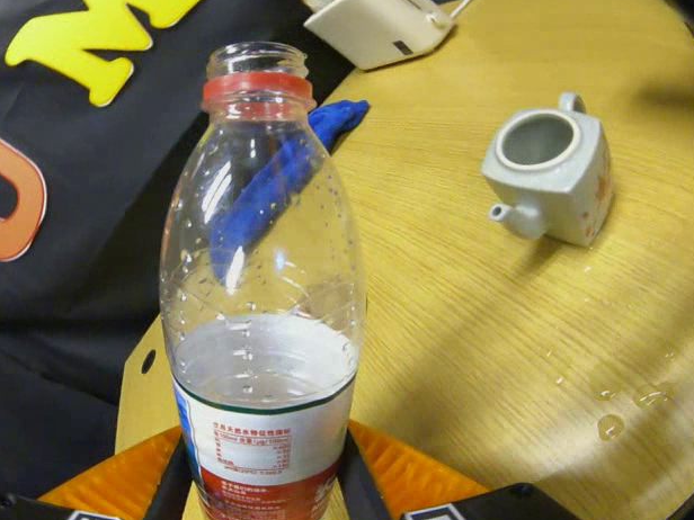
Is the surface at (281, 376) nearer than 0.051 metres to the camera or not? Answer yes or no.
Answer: no
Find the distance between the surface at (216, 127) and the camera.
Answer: about 0.094 metres
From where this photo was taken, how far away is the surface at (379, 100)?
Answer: about 0.475 metres
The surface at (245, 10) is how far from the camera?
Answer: about 0.528 metres
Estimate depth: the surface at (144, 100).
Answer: about 0.509 metres
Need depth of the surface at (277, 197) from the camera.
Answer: about 0.090 metres
